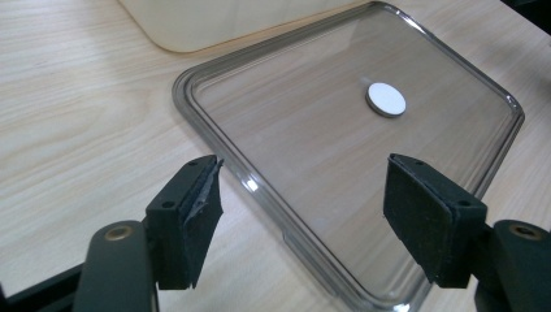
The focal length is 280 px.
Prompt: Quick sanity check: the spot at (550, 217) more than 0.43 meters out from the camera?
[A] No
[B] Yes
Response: [A]

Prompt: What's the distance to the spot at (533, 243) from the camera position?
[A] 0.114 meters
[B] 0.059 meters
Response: [B]

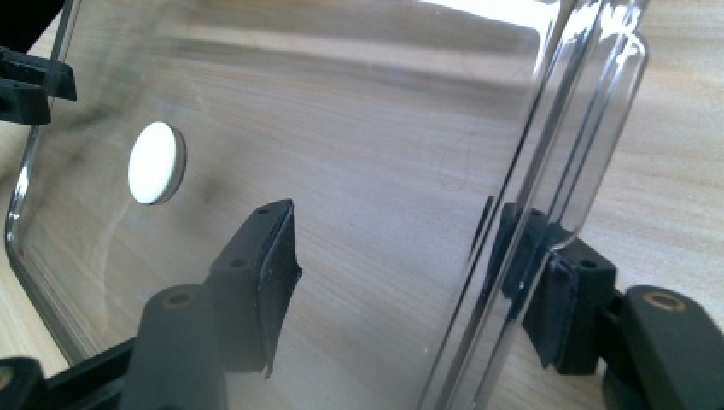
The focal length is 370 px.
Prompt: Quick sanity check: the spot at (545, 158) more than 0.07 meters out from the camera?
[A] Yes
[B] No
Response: [A]

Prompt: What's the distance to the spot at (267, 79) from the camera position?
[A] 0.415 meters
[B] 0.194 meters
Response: [B]

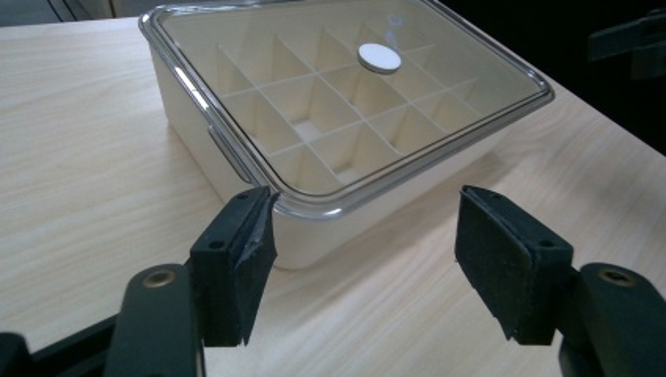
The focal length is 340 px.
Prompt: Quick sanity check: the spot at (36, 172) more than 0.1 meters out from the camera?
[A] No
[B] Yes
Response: [B]

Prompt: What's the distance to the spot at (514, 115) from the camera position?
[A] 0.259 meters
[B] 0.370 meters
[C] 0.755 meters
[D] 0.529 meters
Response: [A]

